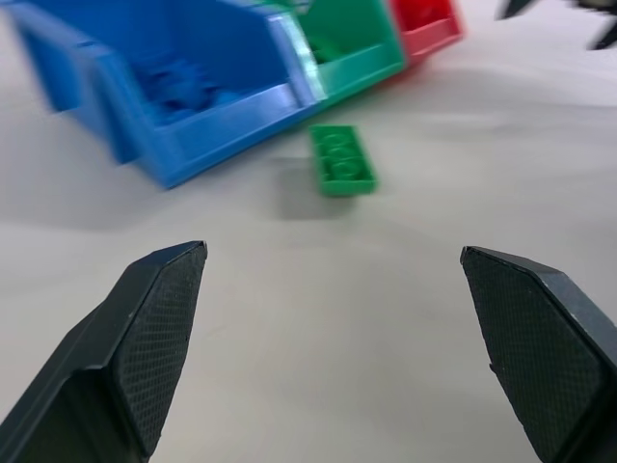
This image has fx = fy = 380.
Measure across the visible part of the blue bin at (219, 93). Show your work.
True span ≈ 17.9 cm
Endpoints: (45, 93), (322, 93)
Span in the image = 322 - 45 = 277 px
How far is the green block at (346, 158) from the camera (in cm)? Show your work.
True span ≈ 3.1 cm
Endpoints: (315, 163), (366, 156)
Span in the image = sqrt((366 - 315)^2 + (163 - 156)^2) = 51 px
Distance = focal length * true span / span in the image = 380 * 3.1 / 51 = 23.1 cm
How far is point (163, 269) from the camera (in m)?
0.074
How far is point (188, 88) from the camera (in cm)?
27.8
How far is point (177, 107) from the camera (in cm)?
27.2
